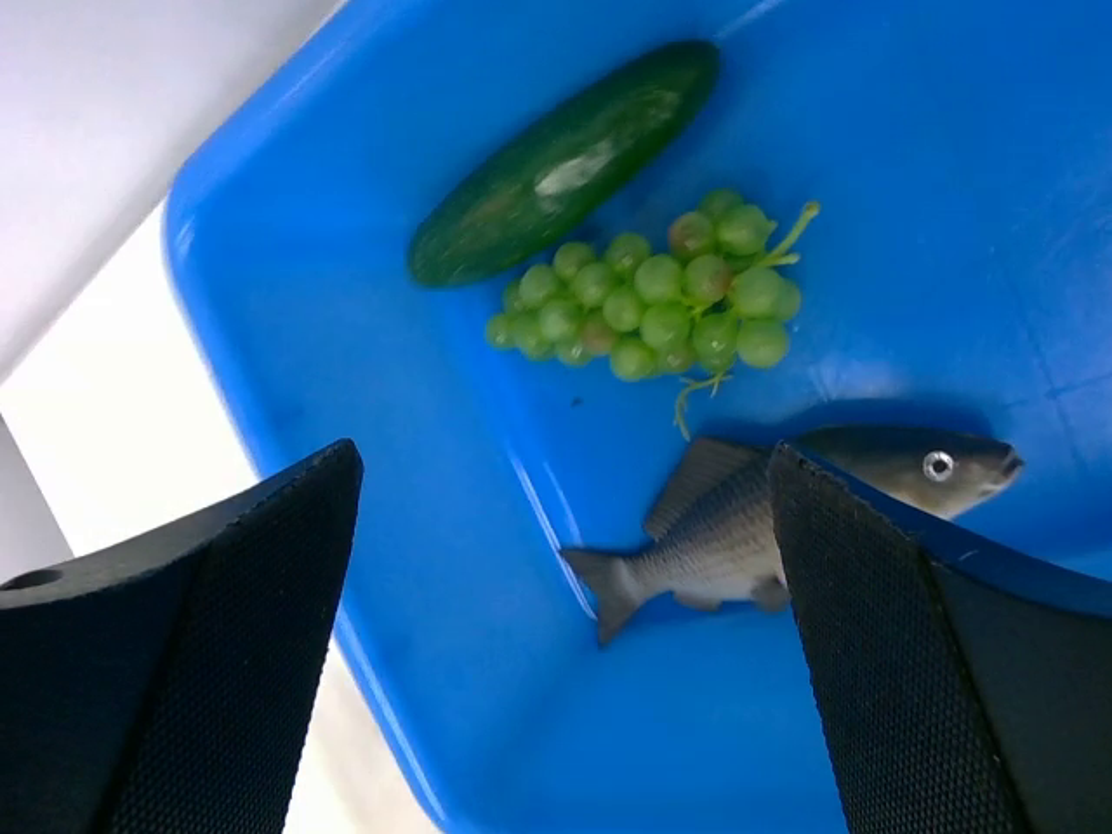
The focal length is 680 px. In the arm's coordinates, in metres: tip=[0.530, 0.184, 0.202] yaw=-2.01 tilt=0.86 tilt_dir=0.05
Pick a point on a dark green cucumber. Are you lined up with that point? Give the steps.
Dark green cucumber: at (567, 160)
Where the gripper would land if it went straight down: (735, 391)
Gap right in the image ≈ -0.059 m
Gap up in the image ≈ 0.096 m
Image right, in the arm's axes = (cos(yaw), sin(yaw)) = (cos(-2.01), sin(-2.01)) = (-0.425, -0.905)
Image up, in the arm's axes = (-sin(yaw), cos(yaw)) = (0.905, -0.425)
Move = gap right × image right + gap up × image up = -0.059 × (-0.425, -0.905) + 0.096 × (0.905, -0.425) = (0.112, 0.013) m
Target = tip + move = (0.530, 0.184) + (0.112, 0.013) = (0.642, 0.197) m
Distance to move = √(0.112² + 0.013²) = 0.113 m
Lined up (within 0.02 m)? 0.113 ≥ 0.02, so no
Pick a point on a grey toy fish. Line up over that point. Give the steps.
Grey toy fish: at (727, 532)
Where the gripper would land if it went straight down: (735, 391)
Gap right in the image ≈ 0.005 m
Gap up in the image ≈ -0.057 m
Image right, in the arm's axes = (cos(yaw), sin(yaw)) = (cos(-2.01), sin(-2.01)) = (-0.425, -0.905)
Image up, in the arm's axes = (-sin(yaw), cos(yaw)) = (0.905, -0.425)
Move = gap right × image right + gap up × image up = 0.005 × (-0.425, -0.905) + (-0.057) × (0.905, -0.425) = (-0.054, 0.020) m
Target = tip + move = (0.530, 0.184) + (-0.054, 0.020) = (0.476, 0.204) m
Distance to move = √((-0.054)² + 0.020²) = 0.058 m
Lined up to begin with (within 0.02 m)? 0.058 ≥ 0.02, so no
